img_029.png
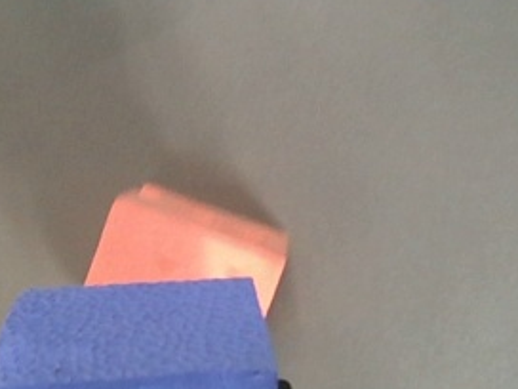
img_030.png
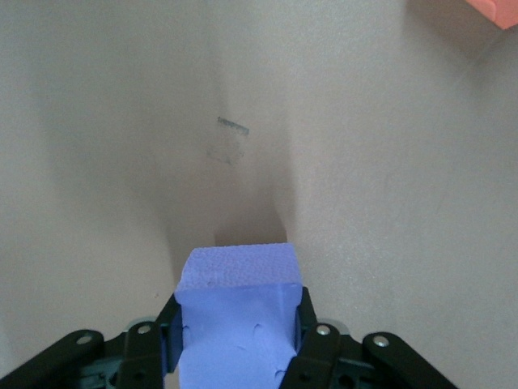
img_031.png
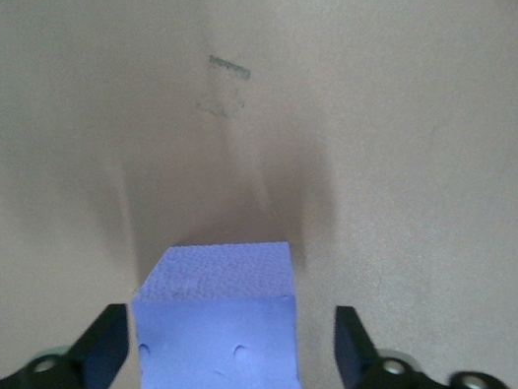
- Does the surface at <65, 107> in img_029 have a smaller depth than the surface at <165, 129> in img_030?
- nope
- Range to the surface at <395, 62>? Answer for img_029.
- 298 mm
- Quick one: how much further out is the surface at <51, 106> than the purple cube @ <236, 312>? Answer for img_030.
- 51 mm
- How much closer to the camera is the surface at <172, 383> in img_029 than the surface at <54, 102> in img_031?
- 42 mm
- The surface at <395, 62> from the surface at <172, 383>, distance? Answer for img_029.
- 197 mm
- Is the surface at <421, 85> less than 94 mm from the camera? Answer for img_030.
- nope
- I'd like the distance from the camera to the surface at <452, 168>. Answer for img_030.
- 188 mm
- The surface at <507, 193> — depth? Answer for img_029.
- 302 mm
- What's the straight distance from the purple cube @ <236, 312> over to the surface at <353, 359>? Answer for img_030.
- 51 mm
